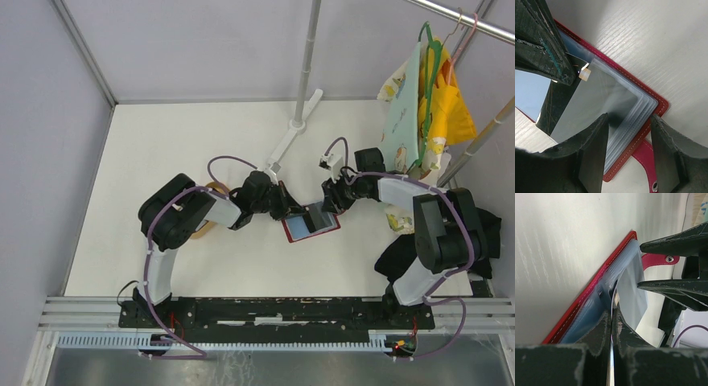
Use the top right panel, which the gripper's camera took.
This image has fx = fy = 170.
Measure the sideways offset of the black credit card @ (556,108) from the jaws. Left by 70 millimeters.
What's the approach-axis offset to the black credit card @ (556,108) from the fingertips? 15 millimeters.
